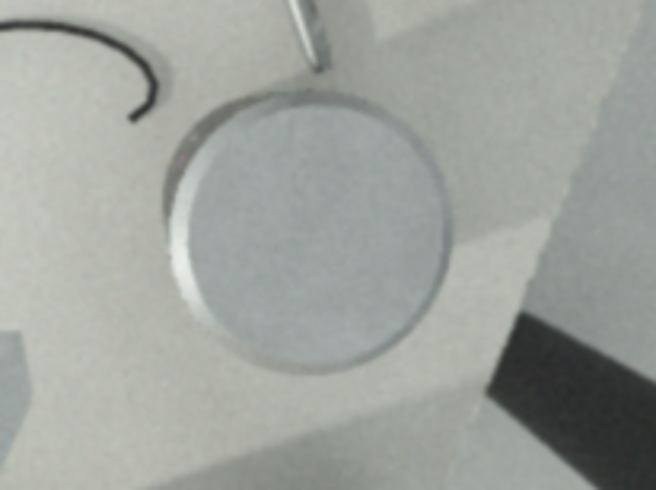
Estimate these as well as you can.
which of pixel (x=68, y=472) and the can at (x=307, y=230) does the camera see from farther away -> pixel (x=68, y=472)
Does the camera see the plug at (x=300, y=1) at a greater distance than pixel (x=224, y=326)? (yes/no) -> yes
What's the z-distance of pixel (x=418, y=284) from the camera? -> 286 mm
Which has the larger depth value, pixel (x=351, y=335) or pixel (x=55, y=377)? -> pixel (x=55, y=377)
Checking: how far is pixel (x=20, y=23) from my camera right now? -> 363 mm
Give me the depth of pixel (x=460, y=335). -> 405 mm
